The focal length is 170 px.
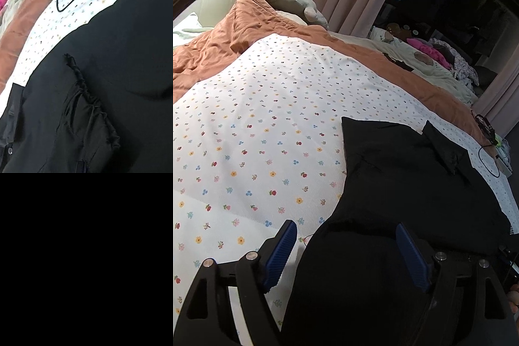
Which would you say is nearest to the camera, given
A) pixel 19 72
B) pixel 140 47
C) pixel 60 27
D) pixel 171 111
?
pixel 171 111

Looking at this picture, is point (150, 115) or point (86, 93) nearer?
point (150, 115)

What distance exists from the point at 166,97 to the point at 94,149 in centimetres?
5.8

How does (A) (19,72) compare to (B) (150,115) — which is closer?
(B) (150,115)

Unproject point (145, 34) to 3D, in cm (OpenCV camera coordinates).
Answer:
(4.5, -4.2, 13.3)

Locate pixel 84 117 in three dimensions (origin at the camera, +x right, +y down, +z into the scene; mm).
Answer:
(-1, 24, 140)

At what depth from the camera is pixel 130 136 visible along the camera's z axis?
0.367 ft

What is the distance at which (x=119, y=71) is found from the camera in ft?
0.46

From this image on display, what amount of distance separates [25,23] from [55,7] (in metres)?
0.14

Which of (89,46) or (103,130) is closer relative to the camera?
(103,130)

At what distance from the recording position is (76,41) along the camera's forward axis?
0.21 m

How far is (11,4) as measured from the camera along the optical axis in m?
0.80

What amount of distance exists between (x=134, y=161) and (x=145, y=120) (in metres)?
0.03

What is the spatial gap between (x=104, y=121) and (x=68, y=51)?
0.378ft

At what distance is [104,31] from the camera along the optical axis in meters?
0.17

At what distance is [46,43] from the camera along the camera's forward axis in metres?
0.33

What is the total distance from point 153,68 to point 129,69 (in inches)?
0.80

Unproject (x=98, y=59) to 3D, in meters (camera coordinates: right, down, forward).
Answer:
(0.011, -0.025, 0.166)

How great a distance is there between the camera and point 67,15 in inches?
11.98

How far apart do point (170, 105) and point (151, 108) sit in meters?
0.01

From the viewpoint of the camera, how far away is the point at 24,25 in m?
0.50

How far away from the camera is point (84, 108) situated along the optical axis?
142 millimetres

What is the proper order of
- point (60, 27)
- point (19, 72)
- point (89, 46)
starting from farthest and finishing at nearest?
1. point (19, 72)
2. point (60, 27)
3. point (89, 46)
